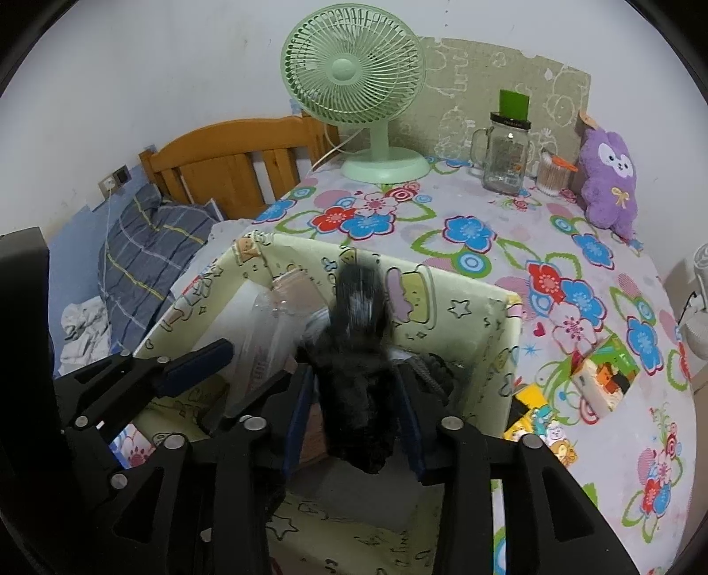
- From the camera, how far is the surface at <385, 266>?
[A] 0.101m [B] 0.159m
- [B] 0.159m
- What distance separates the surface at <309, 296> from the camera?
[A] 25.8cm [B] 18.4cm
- [B] 18.4cm
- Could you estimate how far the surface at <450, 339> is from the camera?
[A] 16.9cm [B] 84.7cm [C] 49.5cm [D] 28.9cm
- [A] 16.9cm
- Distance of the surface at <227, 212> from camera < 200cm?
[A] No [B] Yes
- [B] Yes
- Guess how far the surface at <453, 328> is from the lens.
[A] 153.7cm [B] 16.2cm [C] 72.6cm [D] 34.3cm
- [B] 16.2cm
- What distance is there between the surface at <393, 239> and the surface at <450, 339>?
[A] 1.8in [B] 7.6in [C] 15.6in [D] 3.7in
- [B] 7.6in
